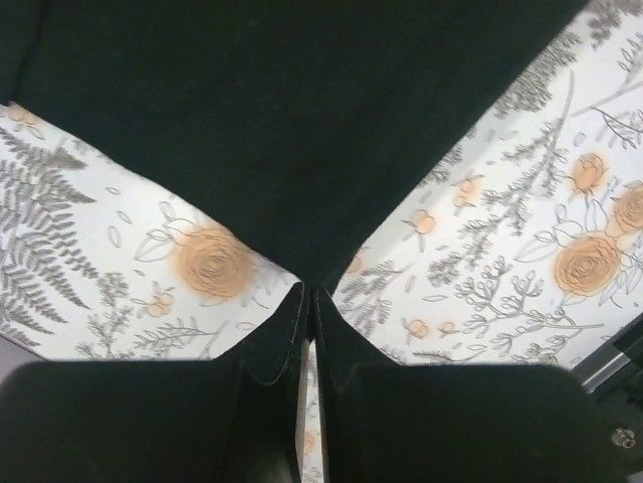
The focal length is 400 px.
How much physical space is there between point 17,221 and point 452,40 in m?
0.244

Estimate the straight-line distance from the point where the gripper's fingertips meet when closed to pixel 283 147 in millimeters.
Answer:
82

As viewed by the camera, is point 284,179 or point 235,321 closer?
point 284,179

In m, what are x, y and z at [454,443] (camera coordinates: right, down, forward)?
(0.011, 0.015, 0.029)

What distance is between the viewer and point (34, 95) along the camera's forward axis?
0.191 m

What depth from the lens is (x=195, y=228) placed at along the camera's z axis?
0.219 m

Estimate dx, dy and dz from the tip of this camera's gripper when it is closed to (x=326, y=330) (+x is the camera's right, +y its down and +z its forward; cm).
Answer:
(0.4, 0.3, -5.3)

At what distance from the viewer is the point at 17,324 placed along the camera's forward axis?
23.5 centimetres

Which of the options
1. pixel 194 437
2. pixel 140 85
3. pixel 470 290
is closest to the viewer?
pixel 194 437

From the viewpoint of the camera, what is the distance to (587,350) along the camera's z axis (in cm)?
25.5

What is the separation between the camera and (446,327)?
0.246 m

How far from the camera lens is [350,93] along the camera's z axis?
0.187 meters

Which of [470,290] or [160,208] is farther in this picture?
[470,290]

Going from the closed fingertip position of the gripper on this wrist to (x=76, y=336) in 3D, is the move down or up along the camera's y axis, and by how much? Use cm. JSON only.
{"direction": "down", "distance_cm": 3.8}

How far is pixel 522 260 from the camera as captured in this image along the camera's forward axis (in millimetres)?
231

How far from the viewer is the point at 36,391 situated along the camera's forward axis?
3.2 centimetres

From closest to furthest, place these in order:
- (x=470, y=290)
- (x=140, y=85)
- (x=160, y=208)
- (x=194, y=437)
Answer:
(x=194, y=437) → (x=140, y=85) → (x=160, y=208) → (x=470, y=290)

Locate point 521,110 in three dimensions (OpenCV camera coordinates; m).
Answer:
(0.108, -0.070, 0.202)

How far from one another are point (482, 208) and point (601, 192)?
6.8cm

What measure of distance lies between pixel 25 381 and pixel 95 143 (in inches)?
7.86

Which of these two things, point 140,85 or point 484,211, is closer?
point 140,85

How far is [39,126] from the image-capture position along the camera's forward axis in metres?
0.197

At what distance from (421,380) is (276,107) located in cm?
17.8

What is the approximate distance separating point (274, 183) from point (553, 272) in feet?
0.569

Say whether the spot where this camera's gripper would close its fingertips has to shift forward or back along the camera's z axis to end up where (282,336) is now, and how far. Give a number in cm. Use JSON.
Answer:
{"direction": "back", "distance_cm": 5.7}

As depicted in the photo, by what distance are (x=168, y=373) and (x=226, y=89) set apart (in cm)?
18.3

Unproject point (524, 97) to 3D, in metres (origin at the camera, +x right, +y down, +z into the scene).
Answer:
(0.108, -0.076, 0.200)
